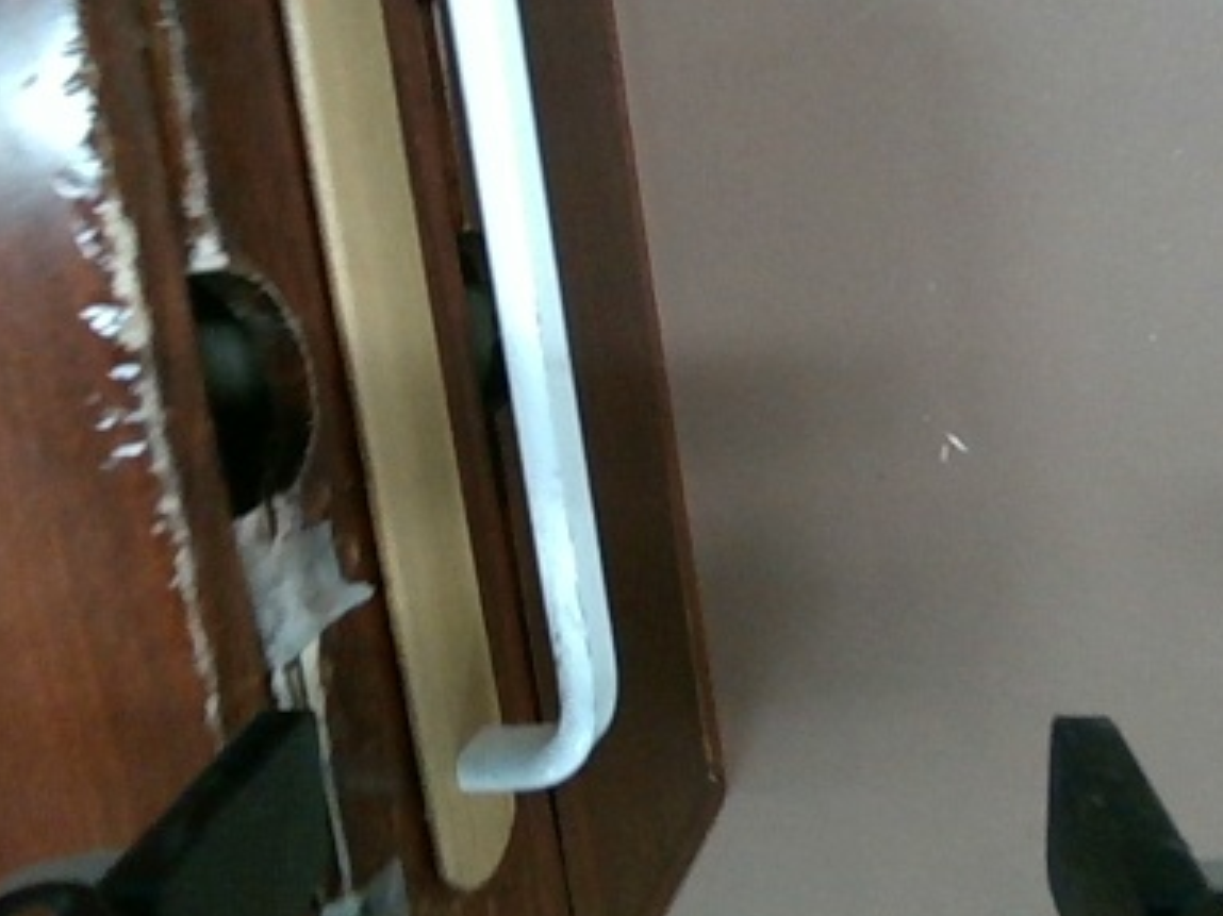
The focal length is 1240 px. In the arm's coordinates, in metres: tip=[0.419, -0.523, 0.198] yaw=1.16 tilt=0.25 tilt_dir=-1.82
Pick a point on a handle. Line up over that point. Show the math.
Handle: pixel (515, 339)
Where the gripper would land: (906, 434)
Error right in the image ≈ -0.049 m
Error up in the image ≈ 0.051 m
Image right, in the arm's axes = (cos(yaw), sin(yaw)) = (cos(1.16), sin(1.16)) = (0.399, 0.917)
Image up, in the arm's axes = (-sin(yaw), cos(yaw)) = (-0.917, 0.399)
Move = error right · image right + error up · image up = -0.049 · (0.399, 0.917) + 0.051 · (-0.917, 0.399) = (-0.066, -0.025) m
Target = tip + move = (0.419, -0.523) + (-0.066, -0.025) = (0.353, -0.548) m
Distance to move = √((-0.066)² + (-0.025)²) = 0.071 m
Already lined up (within 0.02 m)? 0.071 ≥ 0.02, so no
